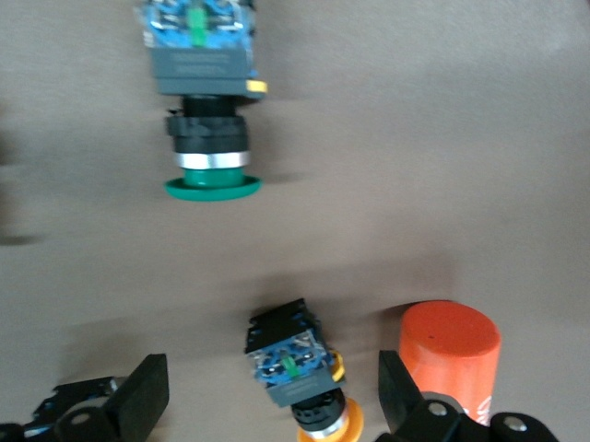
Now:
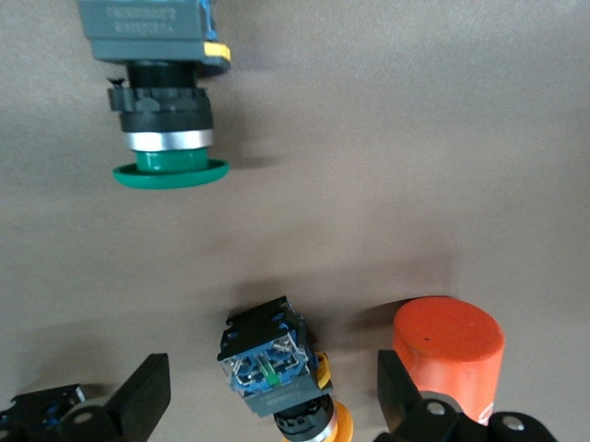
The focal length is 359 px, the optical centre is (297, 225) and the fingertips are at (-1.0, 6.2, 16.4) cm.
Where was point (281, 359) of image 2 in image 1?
[300, 354]
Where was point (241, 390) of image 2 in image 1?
[264, 382]
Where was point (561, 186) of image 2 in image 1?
[551, 202]
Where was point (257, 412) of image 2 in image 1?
[277, 403]
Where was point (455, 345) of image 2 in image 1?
[457, 342]
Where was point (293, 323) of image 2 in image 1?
[311, 322]
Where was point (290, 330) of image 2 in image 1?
[309, 327]
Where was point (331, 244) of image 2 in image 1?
[345, 251]
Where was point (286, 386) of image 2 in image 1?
[304, 378]
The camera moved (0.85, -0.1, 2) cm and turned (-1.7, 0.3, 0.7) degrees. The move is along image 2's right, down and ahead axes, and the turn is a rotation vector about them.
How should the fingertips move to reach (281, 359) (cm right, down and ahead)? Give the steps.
Match in image 1: (300, 354)
Lens distortion: small
With the camera's turn undone = (300, 354) rotated by (1.7, -0.3, -0.7) degrees = (300, 342)
Disparity in x = 300 - 281 = 19 px
Pixels from centre = 300 - 297 = 3 px
Depth = (focal length * move right - pixels from centre * move ahead) / disparity = (359 * 0.85 - 3 * 2) / 19 = (305.15 - 6) / 19 = 299.15 / 19 = 15.7 cm
Right of the camera = (x - centre x) * depth / focal length = (281 - 297) * 15.7 / 359 = -0.7 cm
Down from the camera = (y - centre y) * depth / focal length = (359 - 225) * 15.7 / 359 = 5.9 cm
From the fingertips = (right, down, depth) - fingertips = (-0.7, 5.9, 15.7) - (-1.0, 6.2, 16.4) = (0.3, -0.3, -0.7) cm
Between the fingers? yes
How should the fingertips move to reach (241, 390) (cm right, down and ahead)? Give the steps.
Match in image 1: (264, 382)
Lens distortion: small
With the camera's turn undone = (264, 382) rotated by (1.7, -0.3, -0.7) degrees = (264, 370)
Disparity in x = 264 - 241 = 23 px
Pixels from centre = 264 - 297 = -33 px
Depth = (focal length * move right - pixels from centre * move ahead) / disparity = (359 * 0.85 - (-33) * 2) / 23 = (305.15 - (-66)) / 23 = 371.15 / 23 = 16.1 cm
Right of the camera = (x - centre x) * depth / focal length = (241 - 297) * 16.1 / 359 = -2.5 cm
Down from the camera = (y - centre y) * depth / focal length = (390 - 225) * 16.1 / 359 = 7.4 cm
From the fingertips = (right, down, depth) - fingertips = (-2.5, 7.4, 16.1) - (-1.0, 6.2, 16.4) = (-1.5, 1.2, -0.3) cm
Between the fingers? maybe
